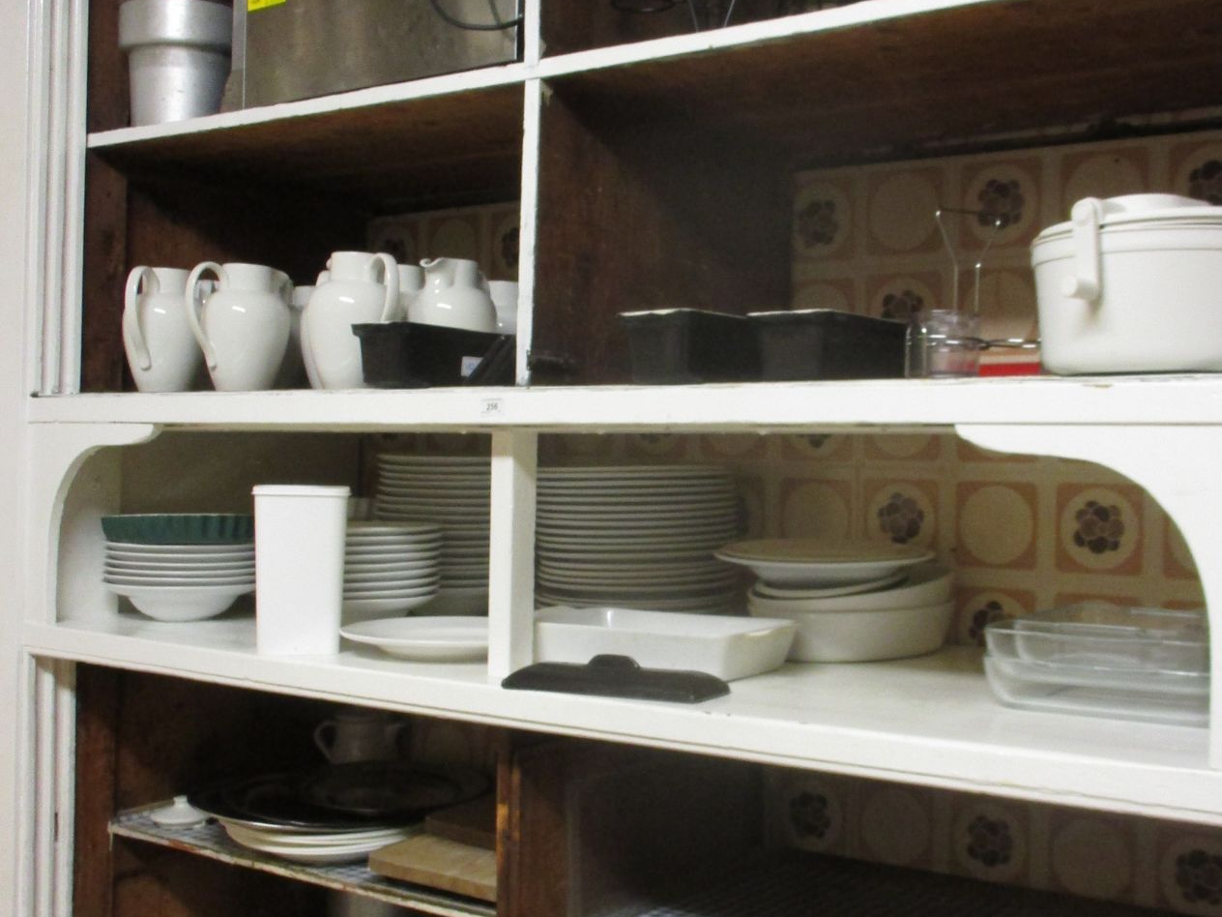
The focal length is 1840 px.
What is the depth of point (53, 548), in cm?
272.9
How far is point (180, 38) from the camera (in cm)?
274.2
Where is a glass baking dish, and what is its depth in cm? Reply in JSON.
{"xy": [1102, 662], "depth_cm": 202.0}
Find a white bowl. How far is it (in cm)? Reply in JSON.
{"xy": [869, 634], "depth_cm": 237.7}
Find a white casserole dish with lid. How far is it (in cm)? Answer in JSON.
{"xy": [1150, 286], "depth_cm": 184.4}
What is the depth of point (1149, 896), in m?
2.428
